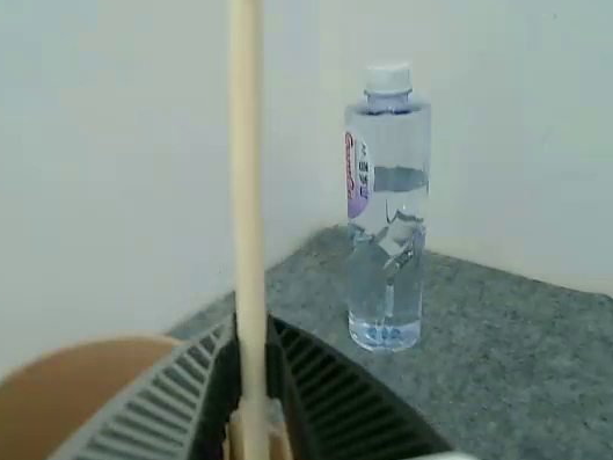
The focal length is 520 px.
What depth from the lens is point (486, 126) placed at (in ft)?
1.690

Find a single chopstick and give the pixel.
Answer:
[245, 132]

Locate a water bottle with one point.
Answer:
[385, 206]

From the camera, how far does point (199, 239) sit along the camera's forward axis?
497mm

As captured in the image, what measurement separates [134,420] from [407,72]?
1.084ft

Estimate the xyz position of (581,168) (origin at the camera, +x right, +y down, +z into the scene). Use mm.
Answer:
(246, -55, 476)

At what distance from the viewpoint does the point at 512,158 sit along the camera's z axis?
1.672 feet

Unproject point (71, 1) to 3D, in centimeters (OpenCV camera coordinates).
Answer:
(-16.3, -15.8, 36.4)

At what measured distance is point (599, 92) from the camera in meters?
0.448

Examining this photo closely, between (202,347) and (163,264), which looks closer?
(202,347)

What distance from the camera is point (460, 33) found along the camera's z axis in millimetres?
502

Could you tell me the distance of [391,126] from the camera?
1.218 ft

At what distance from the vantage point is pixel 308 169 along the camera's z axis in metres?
0.623

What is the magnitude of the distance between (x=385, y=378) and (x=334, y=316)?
0.092 m

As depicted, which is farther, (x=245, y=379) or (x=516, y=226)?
(x=516, y=226)

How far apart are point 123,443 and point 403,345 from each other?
0.372 m

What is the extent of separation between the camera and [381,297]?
42.3cm

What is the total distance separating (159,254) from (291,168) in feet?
0.650
